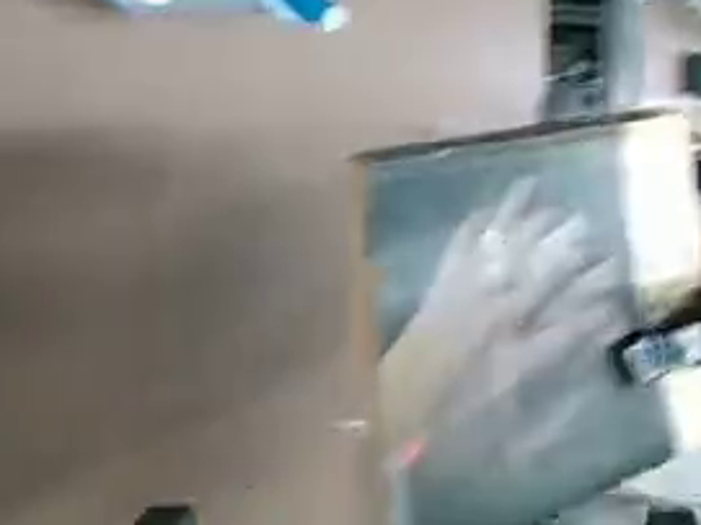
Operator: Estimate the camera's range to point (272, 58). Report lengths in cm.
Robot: 69.1 cm from the camera.
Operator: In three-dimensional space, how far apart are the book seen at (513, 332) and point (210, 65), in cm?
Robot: Around 29.0 cm, point to point.
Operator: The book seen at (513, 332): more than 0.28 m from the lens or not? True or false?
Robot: true
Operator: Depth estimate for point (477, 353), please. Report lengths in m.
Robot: Its depth is about 0.431 m.
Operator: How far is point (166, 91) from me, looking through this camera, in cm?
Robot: About 59.5 cm from the camera.
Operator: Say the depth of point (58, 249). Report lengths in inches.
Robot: Roughly 20.9 in from the viewpoint.
